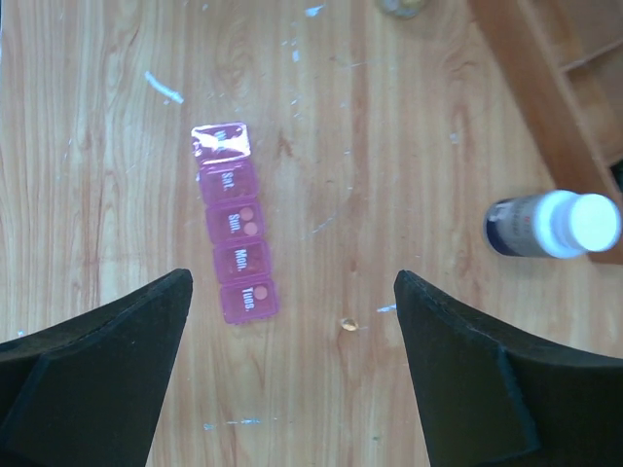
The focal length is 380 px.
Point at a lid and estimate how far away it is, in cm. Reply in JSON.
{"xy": [594, 214], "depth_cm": 25.1}
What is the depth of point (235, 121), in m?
0.294
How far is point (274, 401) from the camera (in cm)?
29.3
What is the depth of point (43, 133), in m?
0.268
